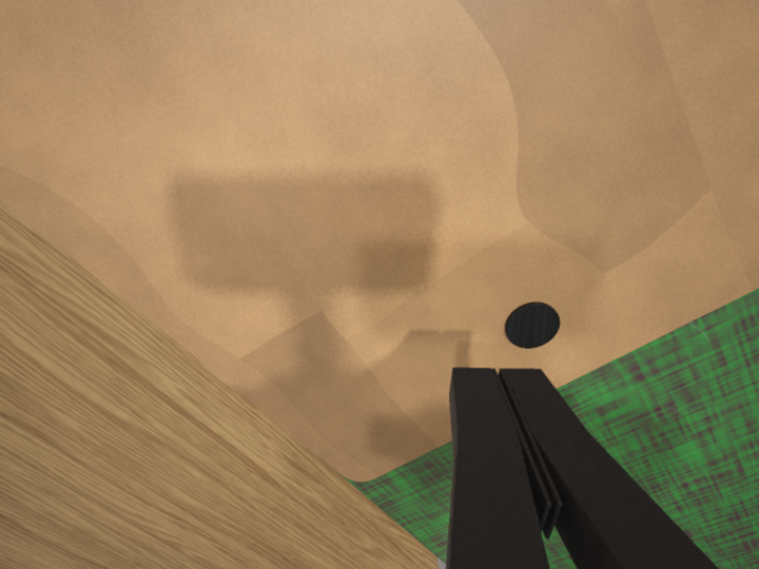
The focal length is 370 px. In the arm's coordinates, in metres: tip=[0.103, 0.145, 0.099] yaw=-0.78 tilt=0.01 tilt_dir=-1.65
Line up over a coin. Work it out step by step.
Coin: at (532, 325)
Where the gripper would land: (461, 300)
Gap right in the image ≈ 0.026 m
Gap up in the image ≈ -0.009 m
Image right, in the arm's axes = (cos(yaw), sin(yaw)) = (cos(-0.78), sin(-0.78)) = (0.711, -0.703)
Image up, in the arm's axes = (-sin(yaw), cos(yaw)) = (0.703, 0.711)
Move = gap right · image right + gap up · image up = 0.026 · (0.711, -0.703) + (-0.009) · (0.703, 0.711) = (0.012, -0.025) m
Target = tip + move = (0.103, 0.145) + (0.012, -0.025) = (0.115, 0.120) m
Distance to move = √(0.012² + (-0.025)²) = 0.028 m
Lined up before the move (within 0.02 m)? 0.028 ≥ 0.02, so no
